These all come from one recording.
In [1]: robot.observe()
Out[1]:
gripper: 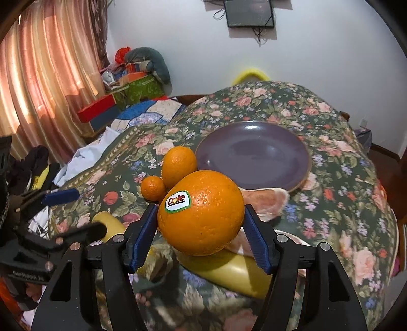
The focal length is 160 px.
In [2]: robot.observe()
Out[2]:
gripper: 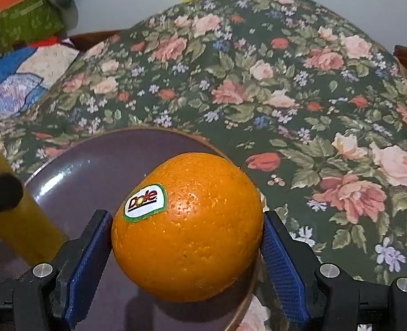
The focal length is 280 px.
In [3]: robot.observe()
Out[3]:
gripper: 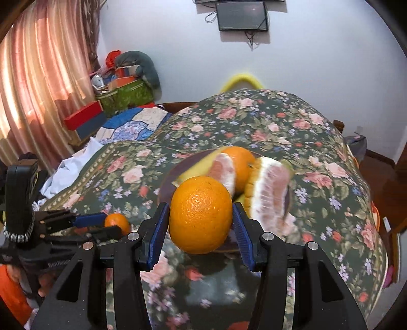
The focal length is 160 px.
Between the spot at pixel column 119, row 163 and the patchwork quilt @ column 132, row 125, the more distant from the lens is the patchwork quilt @ column 132, row 125.
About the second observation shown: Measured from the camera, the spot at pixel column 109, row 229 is 11 cm away.
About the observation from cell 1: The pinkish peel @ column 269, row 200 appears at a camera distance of 15 cm.
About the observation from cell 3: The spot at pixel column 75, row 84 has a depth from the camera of 109 cm.
